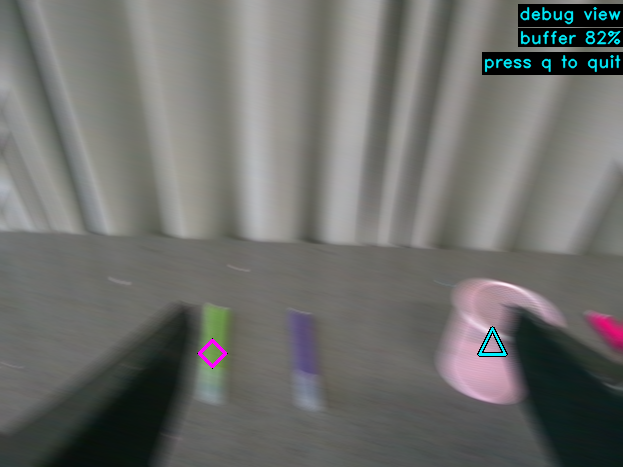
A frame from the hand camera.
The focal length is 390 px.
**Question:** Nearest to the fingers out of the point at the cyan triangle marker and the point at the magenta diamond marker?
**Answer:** Pretty sure it's the point at the cyan triangle marker.

